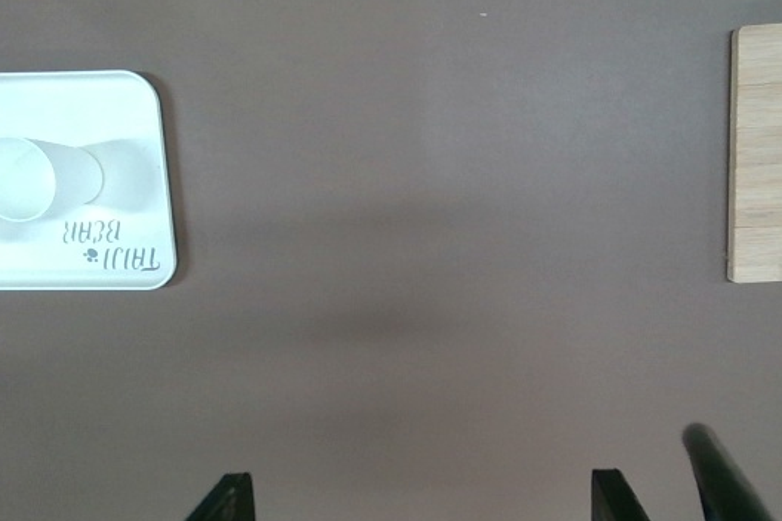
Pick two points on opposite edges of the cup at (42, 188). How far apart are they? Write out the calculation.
Physical size ≈ 7.0 cm
Edges: (42, 141), (42, 216)
Size in the image = 216 − 141 = 75 px
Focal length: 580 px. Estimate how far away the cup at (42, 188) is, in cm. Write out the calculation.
Distance = focal length × physical size ÷ size in the image = 580 × 7.0 ÷ 75 = 54.1 cm
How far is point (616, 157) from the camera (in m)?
0.55
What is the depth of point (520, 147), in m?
0.56
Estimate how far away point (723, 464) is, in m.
0.14
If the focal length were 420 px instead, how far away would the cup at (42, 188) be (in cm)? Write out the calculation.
Distance = focal length × physical size ÷ size in the image = 420 × 7.0 ÷ 75 = 39.2 cm
